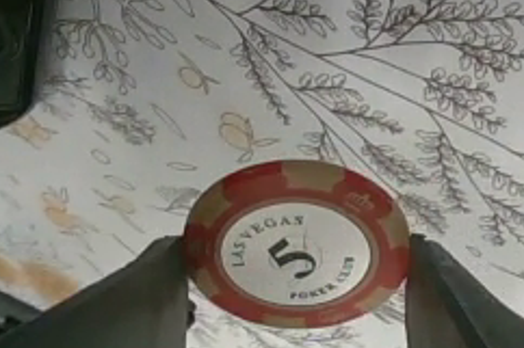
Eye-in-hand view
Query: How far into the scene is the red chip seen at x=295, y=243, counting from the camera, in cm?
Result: The depth of the red chip seen at x=295, y=243 is 14.4 centimeters.
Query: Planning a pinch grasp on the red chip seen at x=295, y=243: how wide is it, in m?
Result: Edge to edge, the red chip seen at x=295, y=243 spans 0.038 meters.
